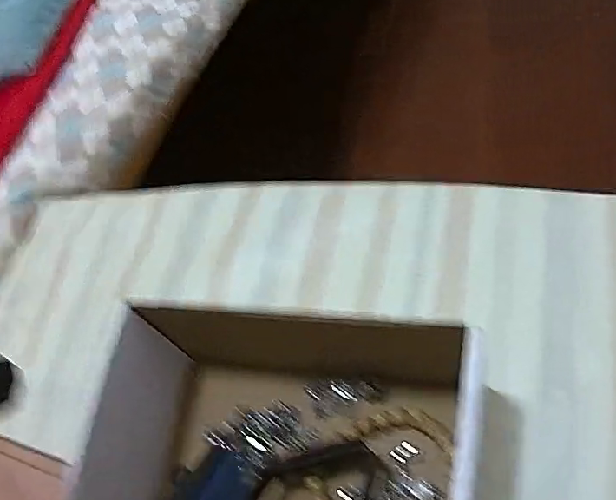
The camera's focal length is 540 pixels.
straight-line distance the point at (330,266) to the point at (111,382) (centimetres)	15
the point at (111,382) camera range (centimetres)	25
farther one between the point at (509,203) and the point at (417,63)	point at (417,63)
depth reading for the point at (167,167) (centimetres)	116
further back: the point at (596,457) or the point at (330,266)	point at (330,266)
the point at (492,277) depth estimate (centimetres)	29
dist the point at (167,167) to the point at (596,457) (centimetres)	109
